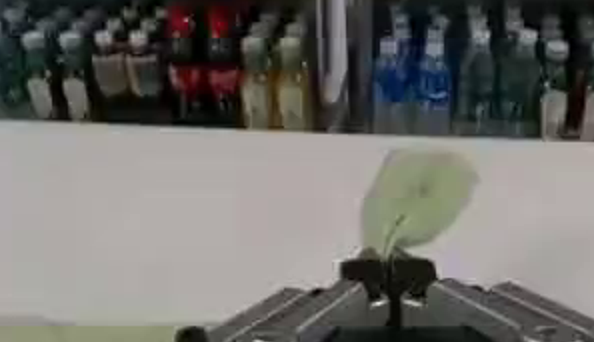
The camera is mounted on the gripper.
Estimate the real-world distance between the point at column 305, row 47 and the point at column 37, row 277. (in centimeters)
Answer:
Approx. 91.2 cm.
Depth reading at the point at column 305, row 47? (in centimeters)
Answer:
Approx. 123.2 cm.
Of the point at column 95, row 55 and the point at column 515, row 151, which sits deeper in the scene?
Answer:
The point at column 95, row 55.
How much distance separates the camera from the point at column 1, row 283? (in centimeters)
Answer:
Approx. 37.9 cm.
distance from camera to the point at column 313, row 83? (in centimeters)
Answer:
Approx. 127.0 cm.
